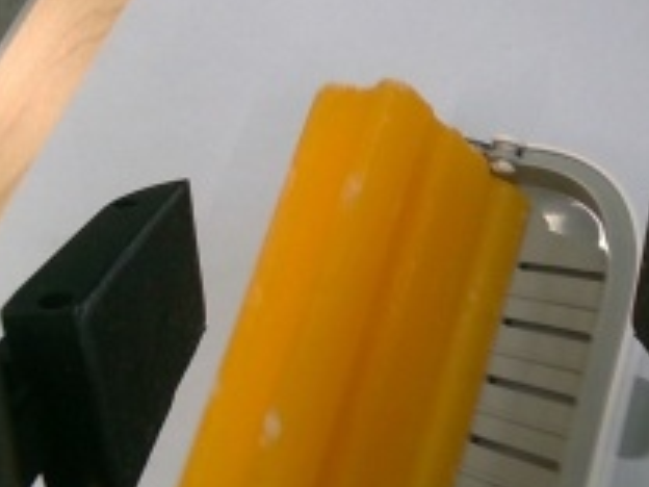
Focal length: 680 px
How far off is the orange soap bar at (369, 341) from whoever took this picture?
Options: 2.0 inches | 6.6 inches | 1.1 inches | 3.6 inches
6.6 inches
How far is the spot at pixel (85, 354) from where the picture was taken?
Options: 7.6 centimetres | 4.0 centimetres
7.6 centimetres
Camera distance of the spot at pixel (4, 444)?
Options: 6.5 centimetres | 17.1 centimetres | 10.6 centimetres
6.5 centimetres
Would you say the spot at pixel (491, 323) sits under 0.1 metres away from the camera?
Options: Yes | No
No
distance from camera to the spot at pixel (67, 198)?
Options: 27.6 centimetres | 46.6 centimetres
27.6 centimetres
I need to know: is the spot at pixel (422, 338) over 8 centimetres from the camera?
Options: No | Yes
Yes
